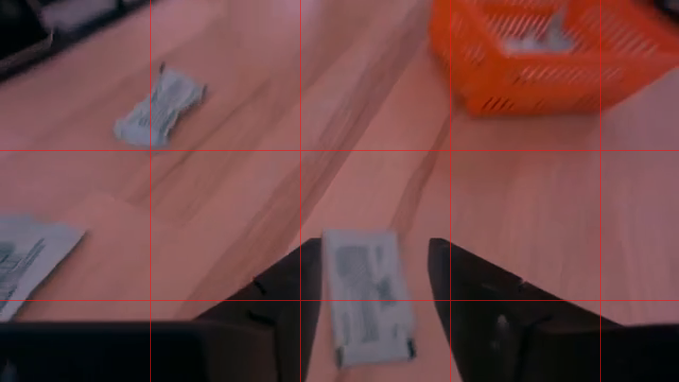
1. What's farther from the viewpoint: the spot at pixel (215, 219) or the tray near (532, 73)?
The tray near (532, 73).
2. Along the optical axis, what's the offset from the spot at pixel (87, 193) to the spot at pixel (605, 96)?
3.2 in.
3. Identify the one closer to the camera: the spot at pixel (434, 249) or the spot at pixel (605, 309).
The spot at pixel (434, 249).
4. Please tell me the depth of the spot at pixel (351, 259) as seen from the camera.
6.3 in.
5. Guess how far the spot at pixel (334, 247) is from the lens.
6.4 in.
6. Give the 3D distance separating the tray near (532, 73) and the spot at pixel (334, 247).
6.2 in.
